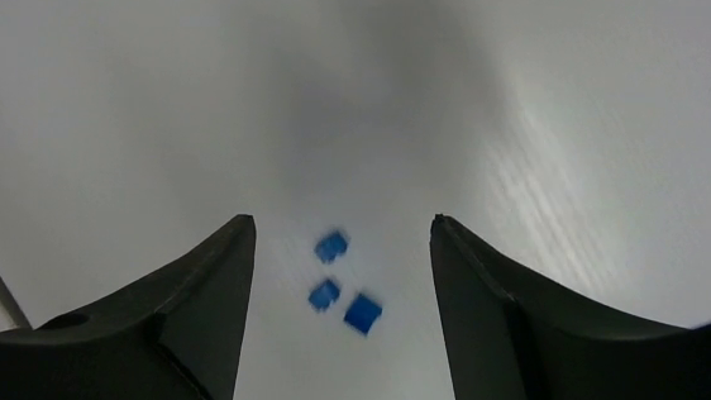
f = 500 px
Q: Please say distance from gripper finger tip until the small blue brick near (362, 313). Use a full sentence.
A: Distance from the claw tips to the small blue brick near (362, 313) is estimated at 140 mm.
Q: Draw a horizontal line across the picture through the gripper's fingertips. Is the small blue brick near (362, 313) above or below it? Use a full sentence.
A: In the picture, the small blue brick near (362, 313) is below the gripper's fingertips.
